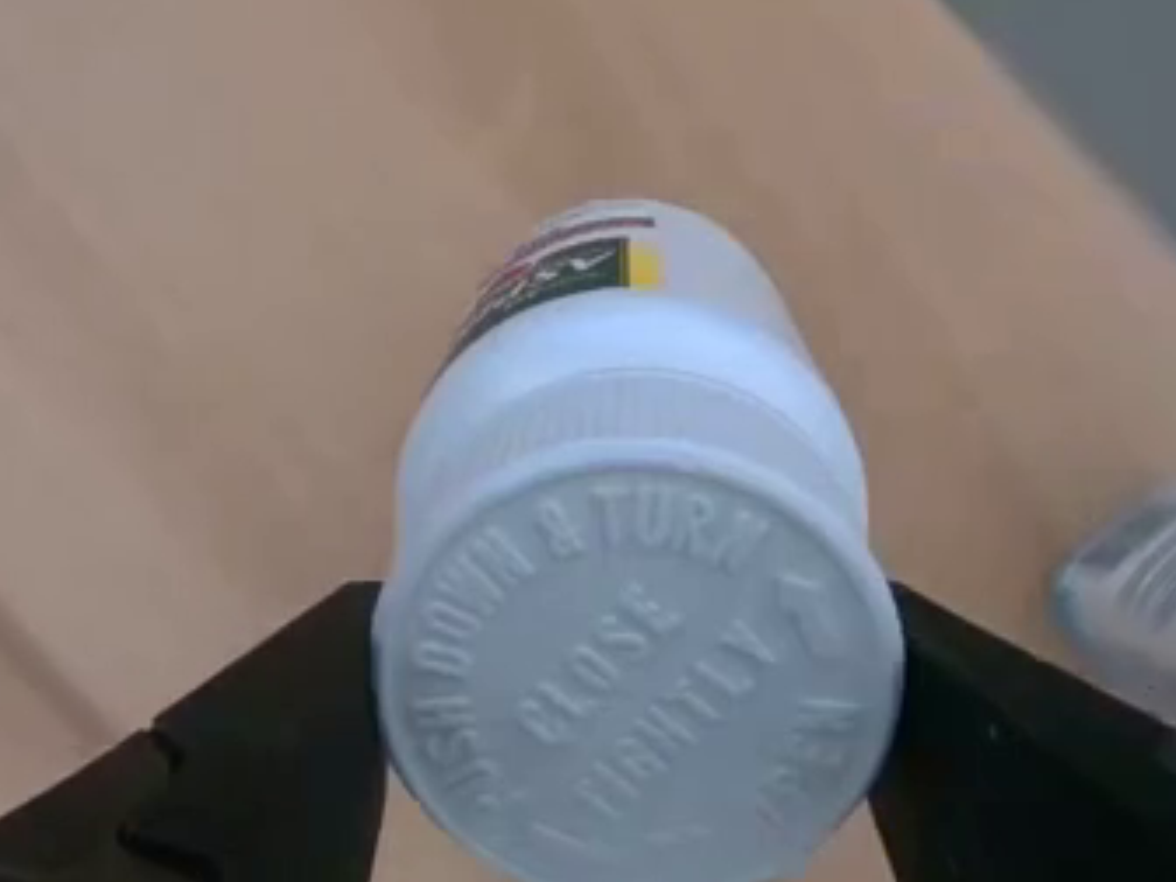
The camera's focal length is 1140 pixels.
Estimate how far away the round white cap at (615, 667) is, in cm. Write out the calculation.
Physical size ≈ 4.0 cm
Endpoints: (379, 654), (896, 683)
Apparent size = √((896 - 379)² + (683 - 654)²) = 518 px
Distance = focal length × physical size / apparent size = 1140 × 4.0 / 518 = 8.8 cm
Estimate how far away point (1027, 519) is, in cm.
19.9
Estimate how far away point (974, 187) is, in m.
0.20
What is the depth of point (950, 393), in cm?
20.0
